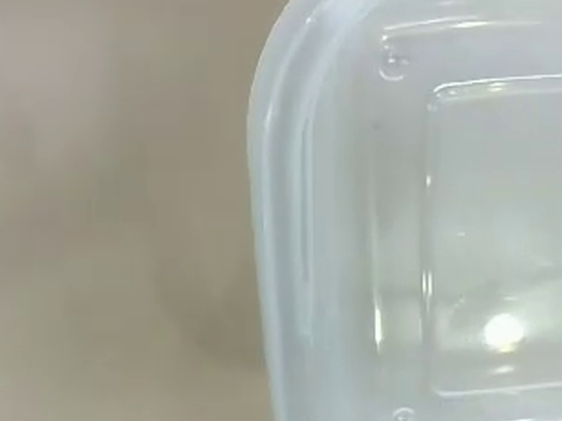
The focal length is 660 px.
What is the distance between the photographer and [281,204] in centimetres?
20.1

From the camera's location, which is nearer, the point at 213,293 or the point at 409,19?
the point at 409,19

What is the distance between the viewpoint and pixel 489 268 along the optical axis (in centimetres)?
21.4

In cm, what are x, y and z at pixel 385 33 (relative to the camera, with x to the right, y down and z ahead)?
(3.0, -5.2, 18.8)

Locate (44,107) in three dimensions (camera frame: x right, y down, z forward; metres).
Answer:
(-0.072, -0.033, 0.194)

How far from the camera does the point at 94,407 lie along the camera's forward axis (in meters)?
0.234

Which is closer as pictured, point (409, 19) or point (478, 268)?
point (409, 19)

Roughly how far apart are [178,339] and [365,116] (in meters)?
0.098

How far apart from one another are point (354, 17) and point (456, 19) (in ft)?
0.100

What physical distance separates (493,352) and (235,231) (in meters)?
0.102

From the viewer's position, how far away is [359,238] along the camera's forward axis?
0.209 meters

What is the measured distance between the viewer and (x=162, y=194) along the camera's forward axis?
0.205m

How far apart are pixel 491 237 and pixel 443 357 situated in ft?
0.155

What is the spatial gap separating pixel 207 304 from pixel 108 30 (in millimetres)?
94

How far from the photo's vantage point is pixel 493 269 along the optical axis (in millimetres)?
215

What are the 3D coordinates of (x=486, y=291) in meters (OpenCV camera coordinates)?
(0.070, 0.027, 0.217)

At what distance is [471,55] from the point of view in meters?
0.190

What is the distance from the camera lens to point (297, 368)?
0.725 feet

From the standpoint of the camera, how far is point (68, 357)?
0.742 ft

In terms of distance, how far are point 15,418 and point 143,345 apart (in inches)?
2.61
